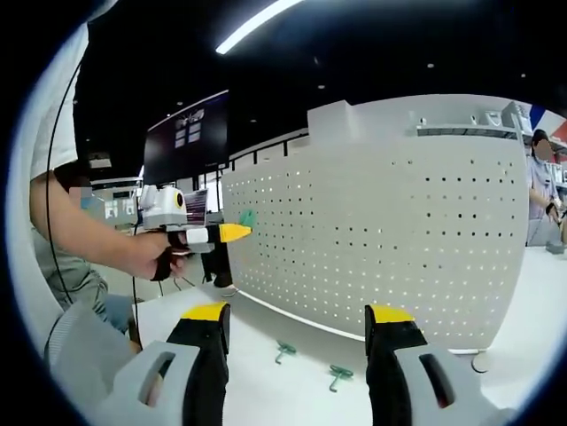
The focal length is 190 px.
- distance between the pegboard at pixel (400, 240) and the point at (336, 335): 24.0 cm
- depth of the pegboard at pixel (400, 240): 25.4 cm
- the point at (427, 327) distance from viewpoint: 22.3 cm
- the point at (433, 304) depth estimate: 21.9 cm
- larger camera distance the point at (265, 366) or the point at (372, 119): the point at (372, 119)
